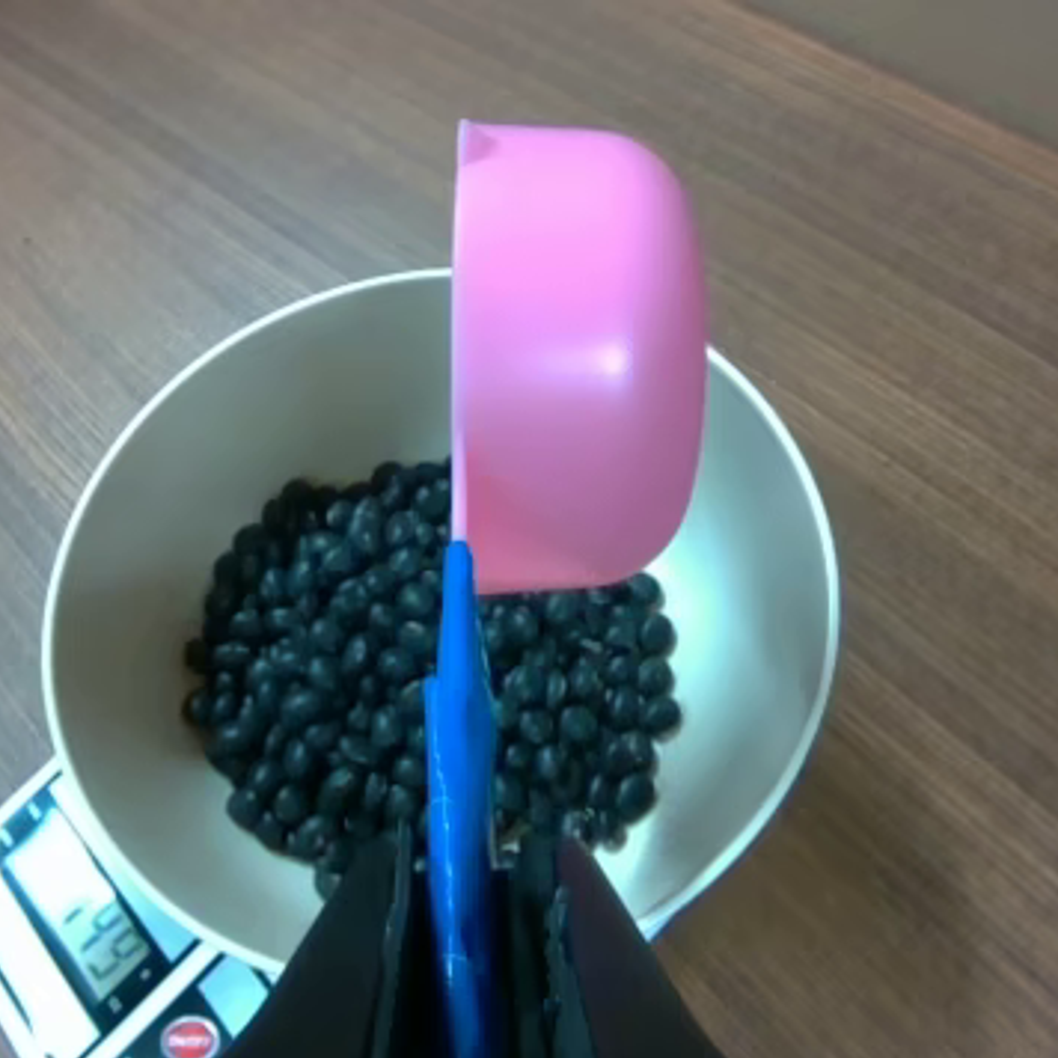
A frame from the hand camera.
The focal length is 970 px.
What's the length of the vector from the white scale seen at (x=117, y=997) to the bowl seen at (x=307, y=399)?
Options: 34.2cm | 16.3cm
16.3cm
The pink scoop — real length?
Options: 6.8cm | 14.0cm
6.8cm
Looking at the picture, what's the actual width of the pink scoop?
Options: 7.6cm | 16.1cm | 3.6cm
3.6cm
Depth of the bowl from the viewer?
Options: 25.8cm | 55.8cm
25.8cm
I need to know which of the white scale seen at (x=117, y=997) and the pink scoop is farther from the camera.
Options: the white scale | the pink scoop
the white scale
